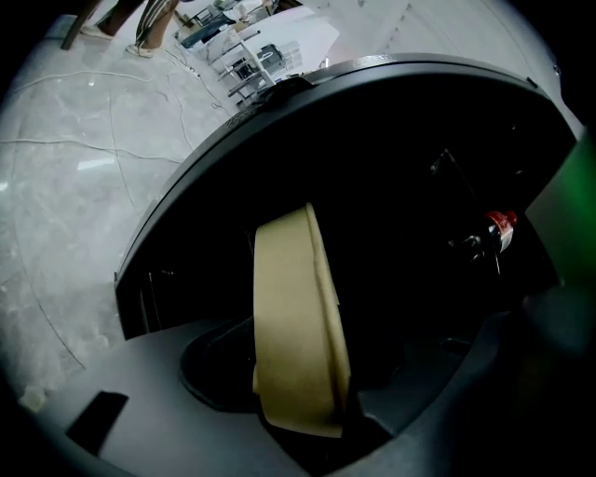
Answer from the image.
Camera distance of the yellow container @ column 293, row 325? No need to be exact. 7 centimetres or so.
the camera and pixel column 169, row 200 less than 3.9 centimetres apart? no
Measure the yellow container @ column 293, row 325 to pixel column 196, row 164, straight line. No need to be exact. Around 11 centimetres.
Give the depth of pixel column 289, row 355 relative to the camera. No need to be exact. 6 centimetres.
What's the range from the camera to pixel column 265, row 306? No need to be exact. About 8 centimetres from the camera.
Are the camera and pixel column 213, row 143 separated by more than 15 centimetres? no
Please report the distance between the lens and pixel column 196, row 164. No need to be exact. Roughly 7 centimetres from the viewpoint.
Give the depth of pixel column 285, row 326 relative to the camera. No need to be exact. Close to 7 centimetres.
